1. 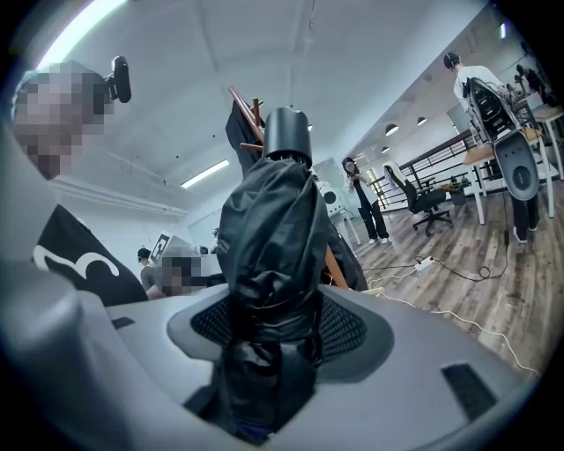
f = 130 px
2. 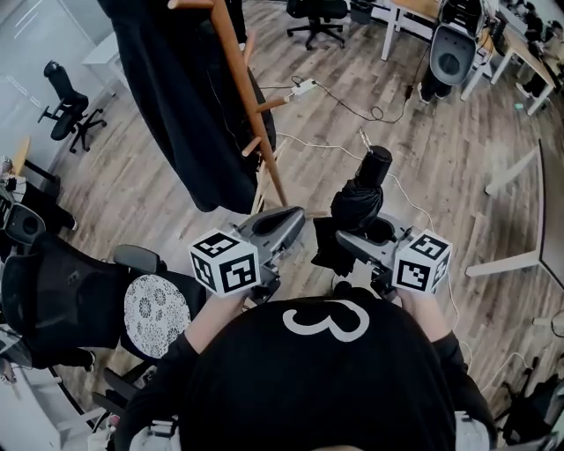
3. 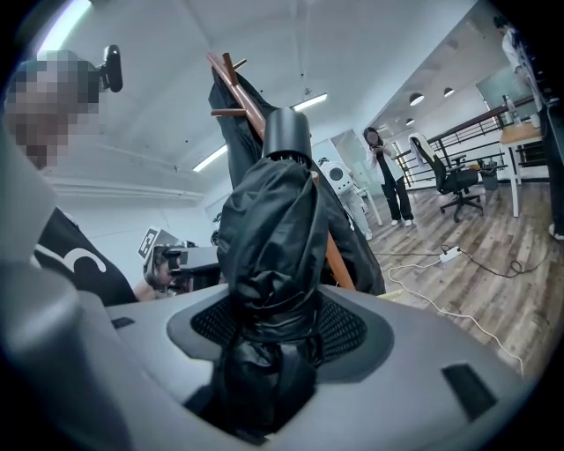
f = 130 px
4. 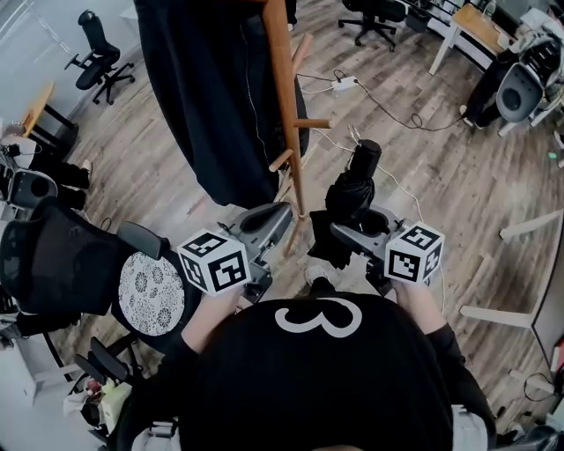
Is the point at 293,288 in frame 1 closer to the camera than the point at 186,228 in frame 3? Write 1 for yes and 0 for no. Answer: 1
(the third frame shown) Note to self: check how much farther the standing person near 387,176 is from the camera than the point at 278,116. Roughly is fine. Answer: 1.6 metres
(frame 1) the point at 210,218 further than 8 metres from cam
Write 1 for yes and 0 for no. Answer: 0
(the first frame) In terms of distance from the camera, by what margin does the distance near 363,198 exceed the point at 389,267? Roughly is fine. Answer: 0.7 metres
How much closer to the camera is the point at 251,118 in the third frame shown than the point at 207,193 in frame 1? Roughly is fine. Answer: 3.8 metres
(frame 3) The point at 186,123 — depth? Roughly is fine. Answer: 2.1 metres
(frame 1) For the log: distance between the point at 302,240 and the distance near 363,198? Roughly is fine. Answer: 2.5 metres
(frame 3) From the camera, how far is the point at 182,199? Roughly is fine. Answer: 3.5 metres
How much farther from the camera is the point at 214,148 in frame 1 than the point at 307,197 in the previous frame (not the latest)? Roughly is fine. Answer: 3.0 metres
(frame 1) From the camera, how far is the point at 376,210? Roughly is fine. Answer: 1.9 metres
